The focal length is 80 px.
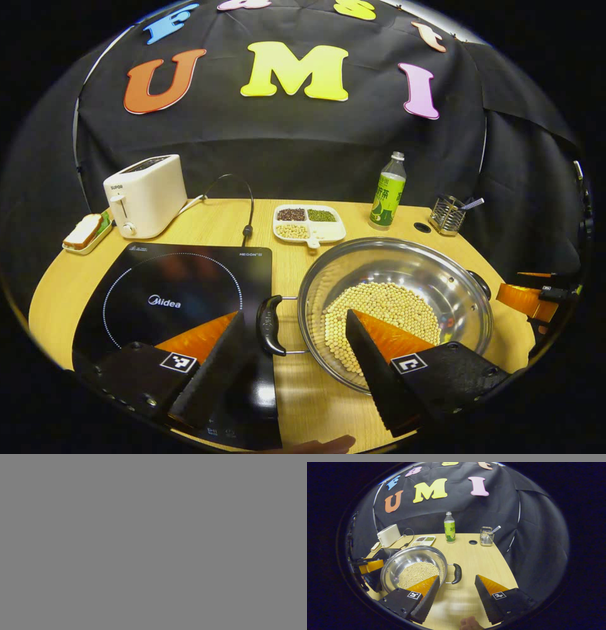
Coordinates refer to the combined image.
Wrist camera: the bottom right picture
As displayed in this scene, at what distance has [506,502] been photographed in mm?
493

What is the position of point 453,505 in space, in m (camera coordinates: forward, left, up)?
(0.588, 0.029, 0.441)

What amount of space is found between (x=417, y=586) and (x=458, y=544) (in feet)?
1.309

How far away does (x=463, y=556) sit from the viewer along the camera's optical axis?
36.4 centimetres

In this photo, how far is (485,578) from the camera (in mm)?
119

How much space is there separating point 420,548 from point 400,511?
0.685 m

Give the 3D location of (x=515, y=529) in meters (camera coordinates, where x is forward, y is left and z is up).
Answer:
(0.644, -0.667, 0.241)

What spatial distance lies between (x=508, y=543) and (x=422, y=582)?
3.196ft

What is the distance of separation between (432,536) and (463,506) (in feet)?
1.379

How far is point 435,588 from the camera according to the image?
0.338ft

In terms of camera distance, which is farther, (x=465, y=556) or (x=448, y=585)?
(x=465, y=556)

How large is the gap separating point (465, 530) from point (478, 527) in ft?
0.435

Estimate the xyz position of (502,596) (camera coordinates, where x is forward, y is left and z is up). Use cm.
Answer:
(5.7, -5.3, -6.5)

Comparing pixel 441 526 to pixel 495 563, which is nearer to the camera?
pixel 495 563

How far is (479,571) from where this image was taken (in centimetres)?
27.9

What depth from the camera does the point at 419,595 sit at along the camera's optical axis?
2.48 inches

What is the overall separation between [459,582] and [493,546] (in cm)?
34.1

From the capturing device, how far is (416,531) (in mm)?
722

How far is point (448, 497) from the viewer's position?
0.546 meters

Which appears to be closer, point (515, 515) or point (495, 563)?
point (495, 563)

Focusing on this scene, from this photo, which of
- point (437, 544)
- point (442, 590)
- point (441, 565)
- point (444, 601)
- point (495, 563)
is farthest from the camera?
point (437, 544)

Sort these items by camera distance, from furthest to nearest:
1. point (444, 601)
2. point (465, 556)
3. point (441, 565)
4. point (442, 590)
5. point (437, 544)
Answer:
point (437, 544) > point (465, 556) > point (441, 565) > point (442, 590) > point (444, 601)

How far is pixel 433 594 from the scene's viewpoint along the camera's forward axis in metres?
0.089
